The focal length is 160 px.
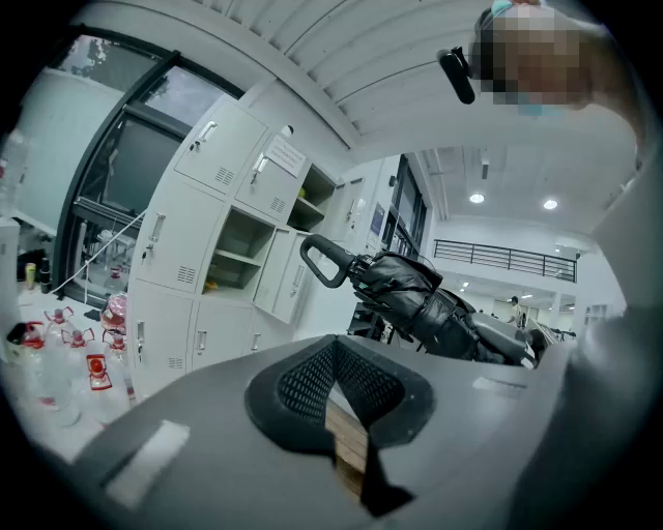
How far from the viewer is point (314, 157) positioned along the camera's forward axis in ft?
4.36

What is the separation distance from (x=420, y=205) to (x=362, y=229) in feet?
13.85

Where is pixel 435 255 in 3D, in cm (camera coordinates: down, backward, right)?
(-35.7, -604.5, 435.7)

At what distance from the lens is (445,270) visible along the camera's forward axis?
18.694 ft

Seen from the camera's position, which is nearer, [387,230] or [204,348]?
[204,348]

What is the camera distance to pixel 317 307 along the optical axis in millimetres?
1005

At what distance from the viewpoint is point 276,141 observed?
655 millimetres

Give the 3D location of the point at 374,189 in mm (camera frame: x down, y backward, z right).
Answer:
(-1085, -2147, 596)

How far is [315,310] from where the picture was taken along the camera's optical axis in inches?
39.16

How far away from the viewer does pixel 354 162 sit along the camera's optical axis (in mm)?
1725

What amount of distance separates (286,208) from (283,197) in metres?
0.06

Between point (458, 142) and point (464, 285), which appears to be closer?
point (458, 142)

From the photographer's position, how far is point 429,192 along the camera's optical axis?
14.752 feet

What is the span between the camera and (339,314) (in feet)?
3.92

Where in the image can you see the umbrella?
[415,301]

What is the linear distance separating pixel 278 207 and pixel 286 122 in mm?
976

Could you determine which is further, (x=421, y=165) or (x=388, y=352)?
(x=421, y=165)

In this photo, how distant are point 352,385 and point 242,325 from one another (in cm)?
82.4
